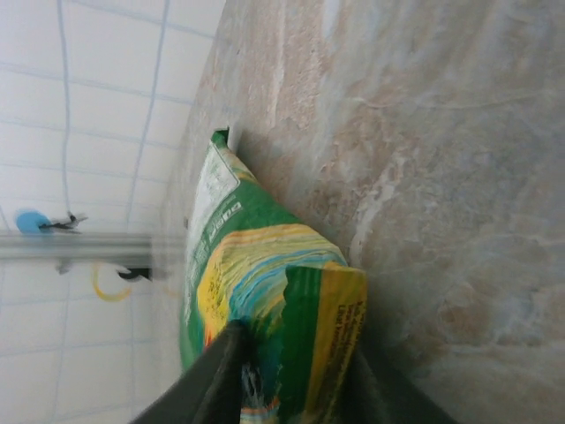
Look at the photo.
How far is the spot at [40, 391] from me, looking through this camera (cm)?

Around 46.4 cm

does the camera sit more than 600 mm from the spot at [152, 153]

No

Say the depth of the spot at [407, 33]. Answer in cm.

Around 8.6 cm

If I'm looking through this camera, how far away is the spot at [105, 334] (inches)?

Around 20.8 in

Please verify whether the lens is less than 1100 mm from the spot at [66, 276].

Yes

